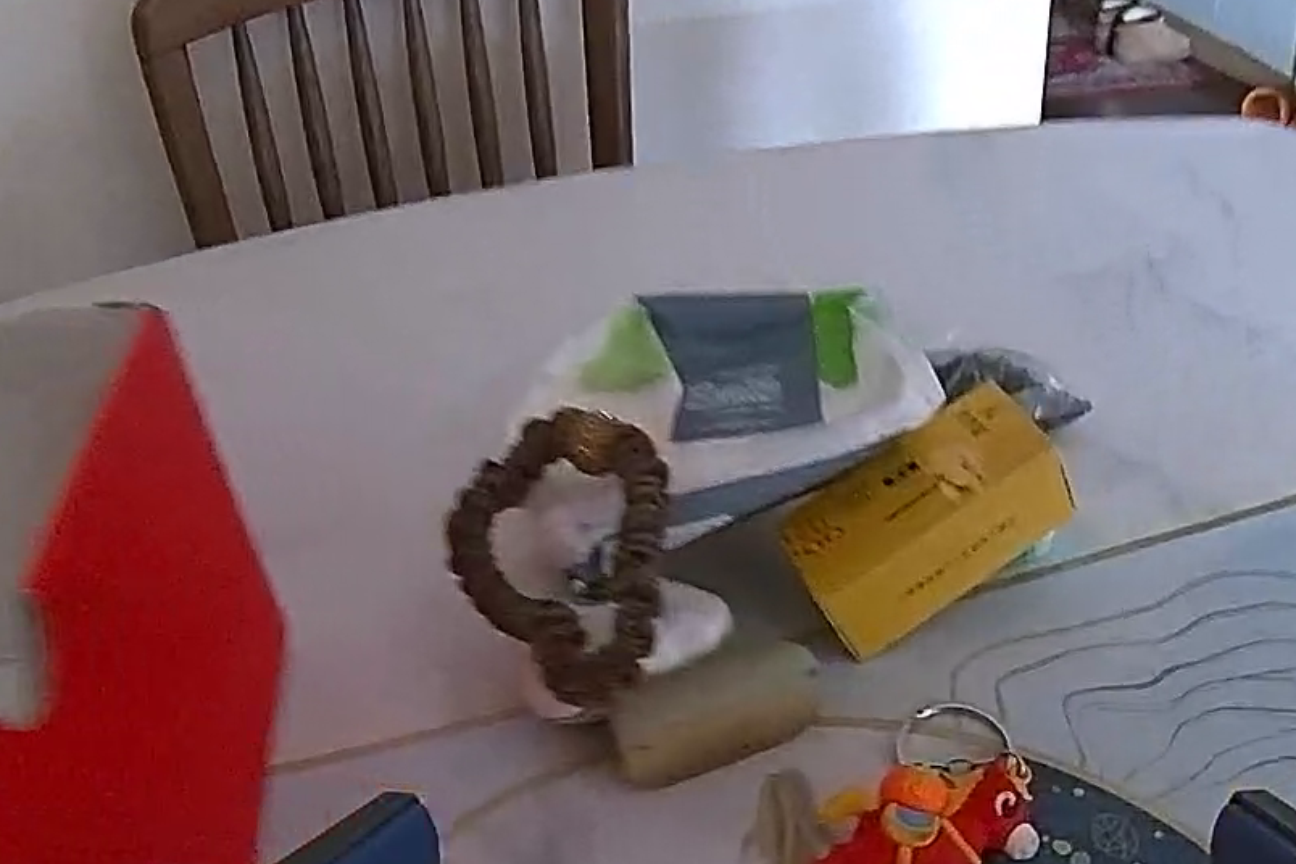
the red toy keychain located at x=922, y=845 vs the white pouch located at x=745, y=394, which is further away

the white pouch

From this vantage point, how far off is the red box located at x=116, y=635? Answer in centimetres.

20.4 centimetres

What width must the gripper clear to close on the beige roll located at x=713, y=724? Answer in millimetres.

26 millimetres

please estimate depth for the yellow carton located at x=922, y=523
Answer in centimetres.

29.7 centimetres

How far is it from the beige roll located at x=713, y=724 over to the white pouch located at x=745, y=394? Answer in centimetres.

8.5 centimetres

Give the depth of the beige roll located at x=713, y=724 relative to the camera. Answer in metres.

0.280 metres

